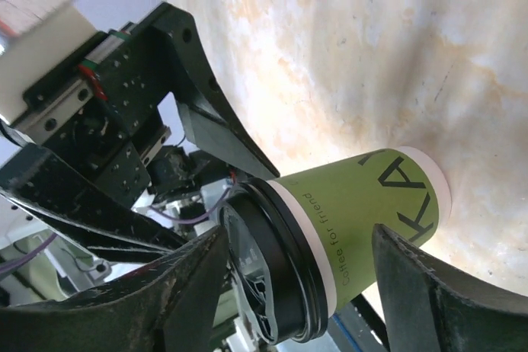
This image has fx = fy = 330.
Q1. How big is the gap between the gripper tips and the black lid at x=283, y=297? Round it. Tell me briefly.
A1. About 3cm straight-line.

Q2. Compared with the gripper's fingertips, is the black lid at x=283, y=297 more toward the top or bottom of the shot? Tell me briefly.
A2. The black lid at x=283, y=297 is nearer the bottom of the shot than the gripper's fingertips.

